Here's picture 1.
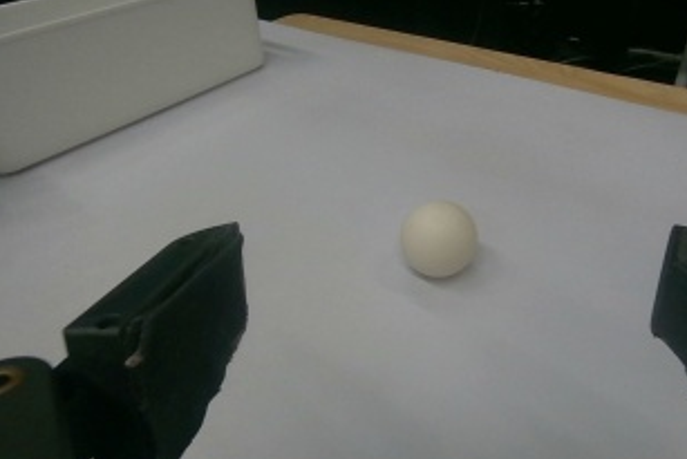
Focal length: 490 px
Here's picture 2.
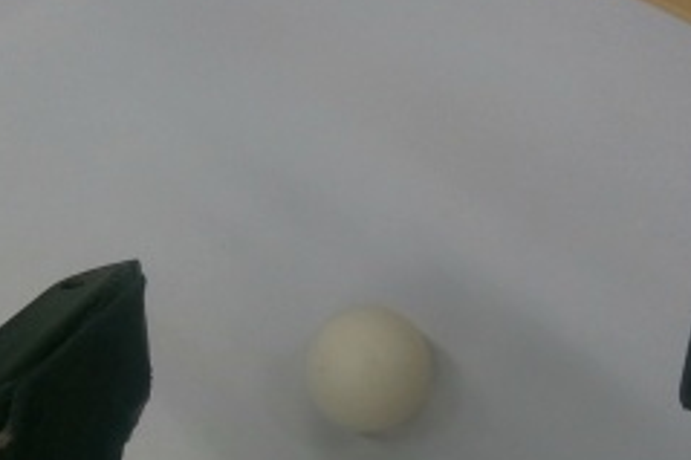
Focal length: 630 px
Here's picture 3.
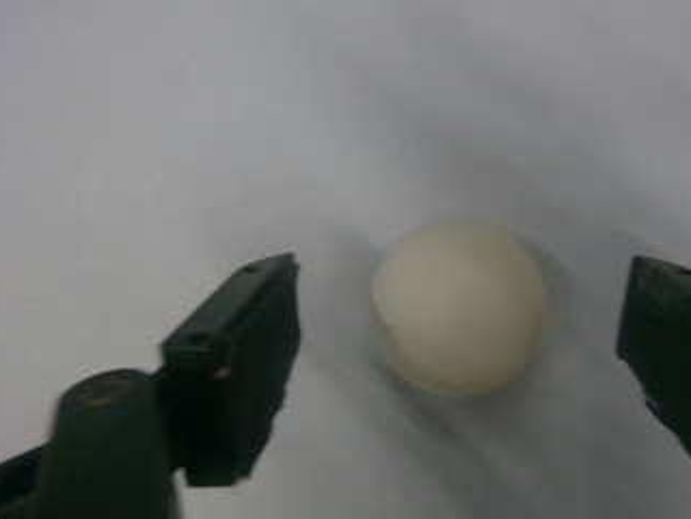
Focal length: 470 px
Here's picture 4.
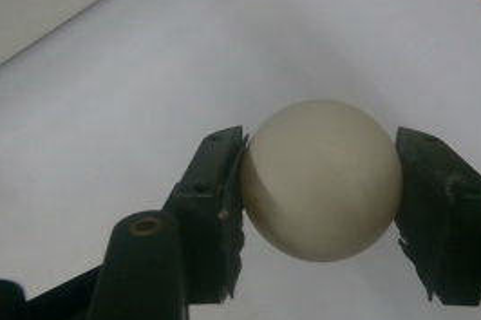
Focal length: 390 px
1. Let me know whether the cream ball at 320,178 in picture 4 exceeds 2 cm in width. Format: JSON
{"result": true}
